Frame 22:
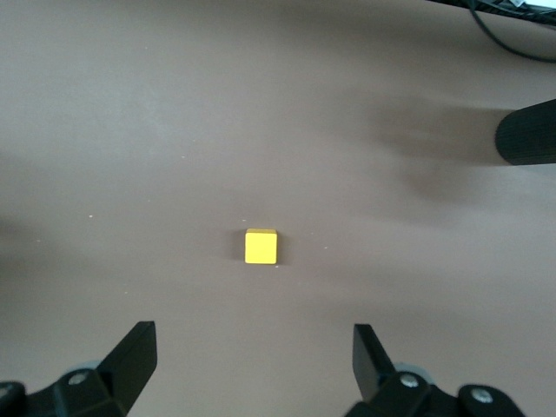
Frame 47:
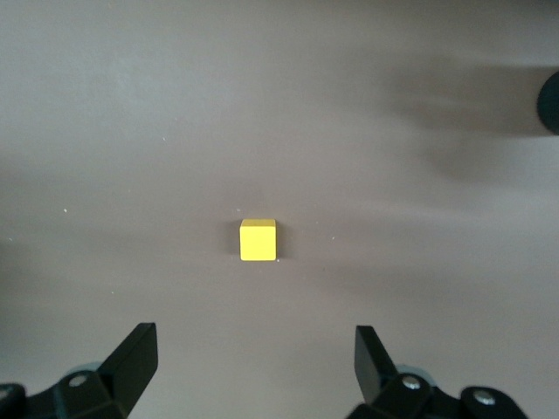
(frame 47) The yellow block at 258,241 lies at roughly 470 mm from the camera.
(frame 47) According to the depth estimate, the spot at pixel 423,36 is 463 mm from the camera.
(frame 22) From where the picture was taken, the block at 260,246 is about 539 mm away.
